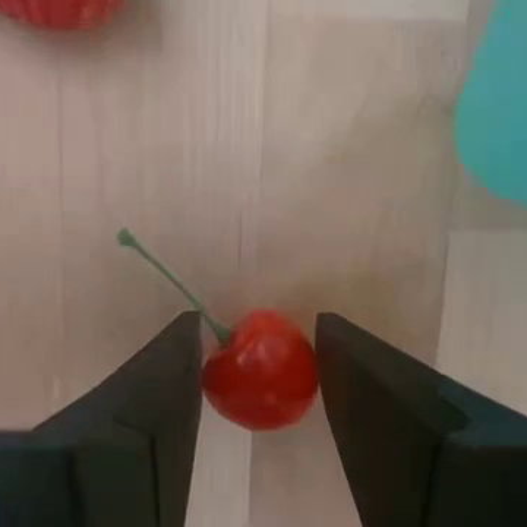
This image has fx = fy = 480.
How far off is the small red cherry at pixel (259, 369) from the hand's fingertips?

About 0.008 m from the small red cherry at pixel (259, 369).

